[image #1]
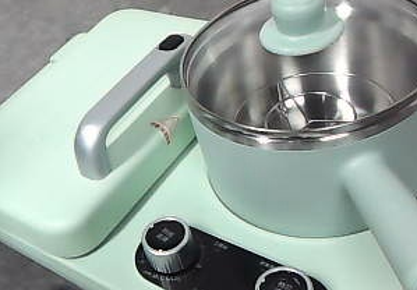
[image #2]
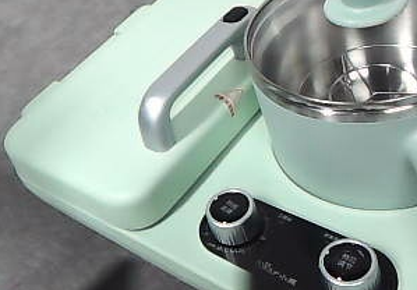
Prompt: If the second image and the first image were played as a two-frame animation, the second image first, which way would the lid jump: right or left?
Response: Left.

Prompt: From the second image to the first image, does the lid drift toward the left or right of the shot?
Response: Left.

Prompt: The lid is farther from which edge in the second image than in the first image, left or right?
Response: Left.

